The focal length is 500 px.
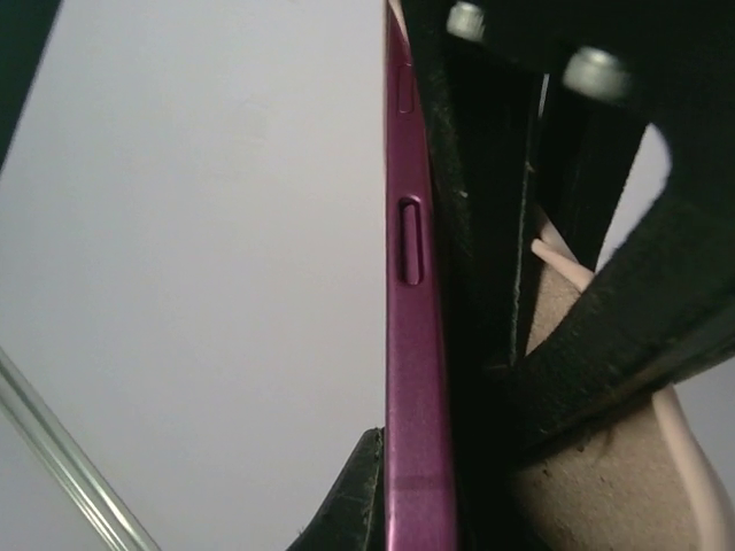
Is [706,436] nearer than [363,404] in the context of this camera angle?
Yes

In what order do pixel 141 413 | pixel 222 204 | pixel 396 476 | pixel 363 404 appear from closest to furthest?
pixel 396 476 < pixel 363 404 < pixel 222 204 < pixel 141 413

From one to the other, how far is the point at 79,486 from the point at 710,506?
2.381 ft

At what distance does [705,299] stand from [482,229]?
1.49 inches

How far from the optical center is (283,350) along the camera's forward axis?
1.578ft

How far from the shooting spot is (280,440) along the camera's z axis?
19.59 inches

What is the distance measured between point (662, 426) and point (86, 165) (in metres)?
0.633

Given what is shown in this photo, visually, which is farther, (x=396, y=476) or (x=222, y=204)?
(x=222, y=204)

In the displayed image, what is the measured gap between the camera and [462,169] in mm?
68

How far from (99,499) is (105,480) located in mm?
23

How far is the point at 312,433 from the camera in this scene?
47.9 centimetres

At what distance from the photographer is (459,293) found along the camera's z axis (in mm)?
76

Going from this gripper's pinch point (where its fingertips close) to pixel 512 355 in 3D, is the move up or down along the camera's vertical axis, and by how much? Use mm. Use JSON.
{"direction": "up", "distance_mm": 22}

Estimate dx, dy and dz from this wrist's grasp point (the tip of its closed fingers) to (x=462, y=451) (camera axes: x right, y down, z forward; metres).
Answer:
(0.005, -0.006, -0.018)

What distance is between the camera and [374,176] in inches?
16.29

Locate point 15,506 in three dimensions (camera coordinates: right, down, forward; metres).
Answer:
(-0.394, 0.260, 0.590)

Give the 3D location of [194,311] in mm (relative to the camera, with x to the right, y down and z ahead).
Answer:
(-176, 37, 524)

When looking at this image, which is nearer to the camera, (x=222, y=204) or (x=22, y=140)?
(x=222, y=204)

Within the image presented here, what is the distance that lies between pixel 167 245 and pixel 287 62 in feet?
0.740

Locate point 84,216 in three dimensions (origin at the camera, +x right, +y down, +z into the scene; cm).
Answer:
(-31.6, -6.6, 58.2)

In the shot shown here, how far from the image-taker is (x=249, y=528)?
53.5 centimetres

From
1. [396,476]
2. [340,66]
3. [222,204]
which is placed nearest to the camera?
[396,476]

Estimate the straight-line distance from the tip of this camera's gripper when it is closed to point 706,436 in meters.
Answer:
0.333

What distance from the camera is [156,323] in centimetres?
55.2

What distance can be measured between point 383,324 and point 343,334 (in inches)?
1.59

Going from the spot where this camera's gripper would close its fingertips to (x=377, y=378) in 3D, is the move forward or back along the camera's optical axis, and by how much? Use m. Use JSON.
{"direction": "forward", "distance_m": 0.343}

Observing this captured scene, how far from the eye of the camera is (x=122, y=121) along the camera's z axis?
53.4 cm
